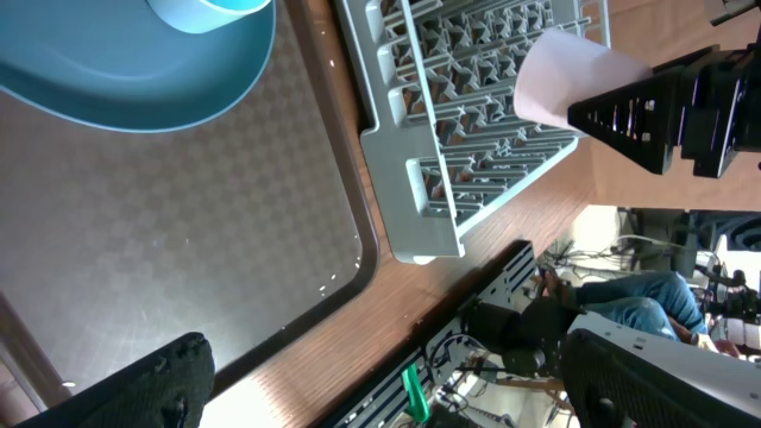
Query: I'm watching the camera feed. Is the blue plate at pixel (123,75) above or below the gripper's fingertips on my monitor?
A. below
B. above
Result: B. above
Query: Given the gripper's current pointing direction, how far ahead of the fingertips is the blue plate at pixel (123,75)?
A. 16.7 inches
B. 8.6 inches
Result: B. 8.6 inches
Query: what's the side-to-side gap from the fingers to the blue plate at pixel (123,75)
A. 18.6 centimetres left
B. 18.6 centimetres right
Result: A. 18.6 centimetres left
